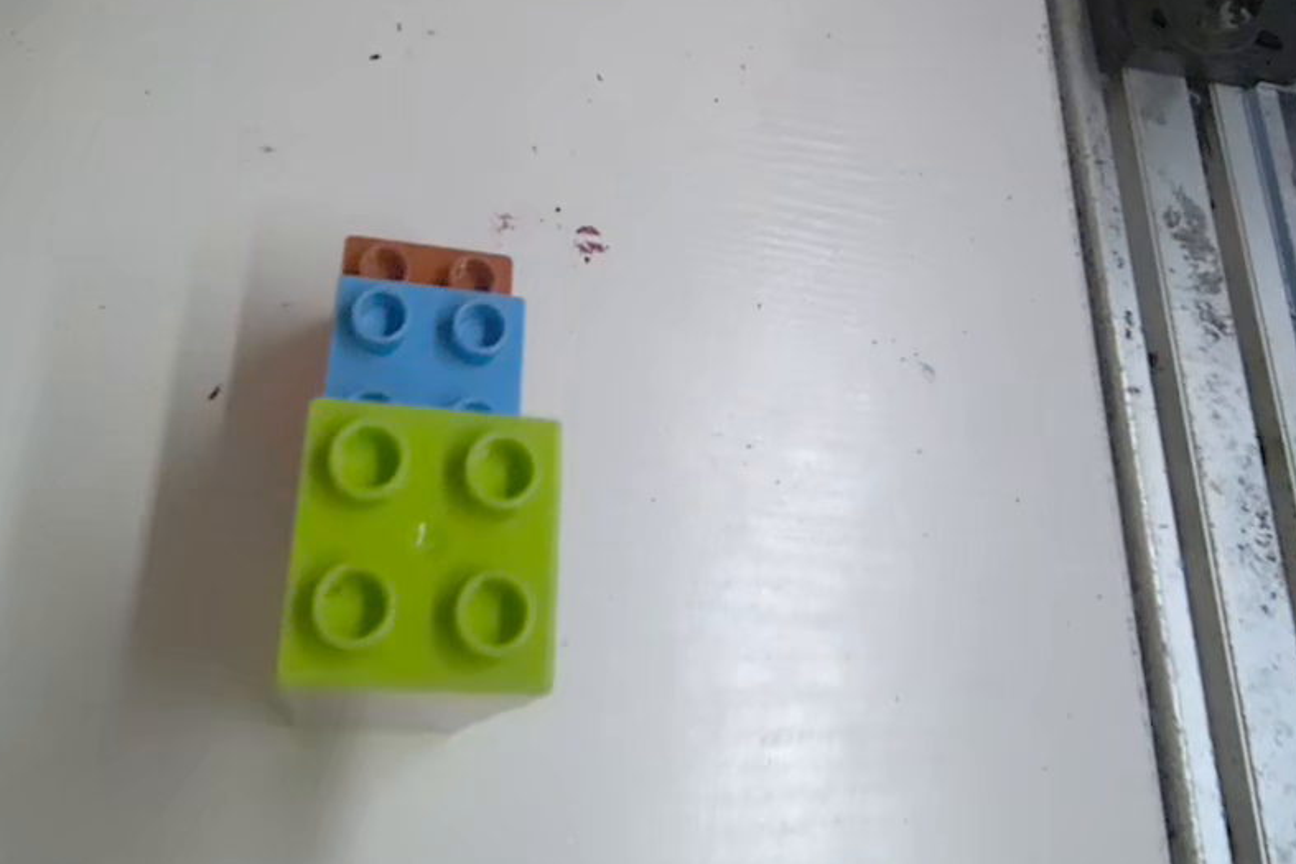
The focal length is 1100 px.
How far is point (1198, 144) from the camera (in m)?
0.32
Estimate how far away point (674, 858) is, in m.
0.22
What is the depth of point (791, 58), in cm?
29.3
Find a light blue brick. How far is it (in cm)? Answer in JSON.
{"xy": [428, 348], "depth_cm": 18.9}
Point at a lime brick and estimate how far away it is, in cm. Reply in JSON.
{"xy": [419, 629], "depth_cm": 13.6}
